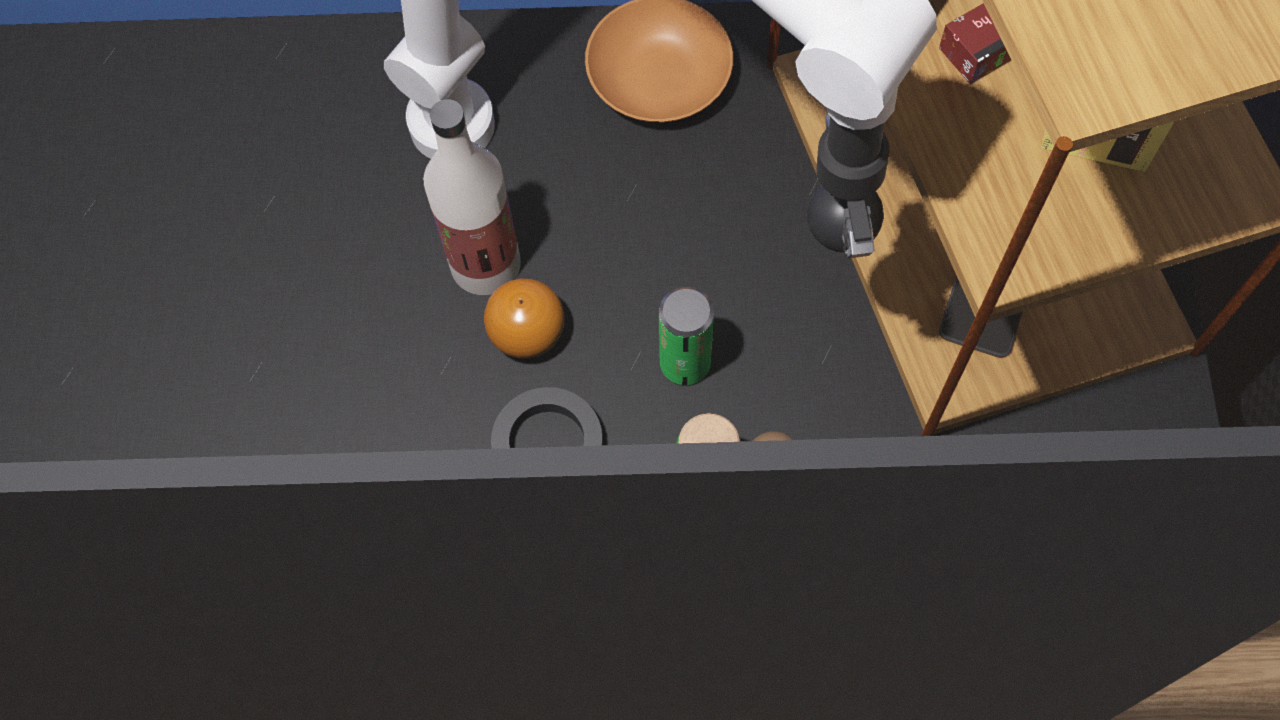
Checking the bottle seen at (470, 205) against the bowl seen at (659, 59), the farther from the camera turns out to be the bowl.
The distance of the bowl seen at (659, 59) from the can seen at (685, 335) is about 0.42 m.
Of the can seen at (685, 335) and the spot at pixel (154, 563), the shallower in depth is the spot at pixel (154, 563).
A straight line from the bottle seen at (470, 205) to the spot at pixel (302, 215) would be 0.30 m long.
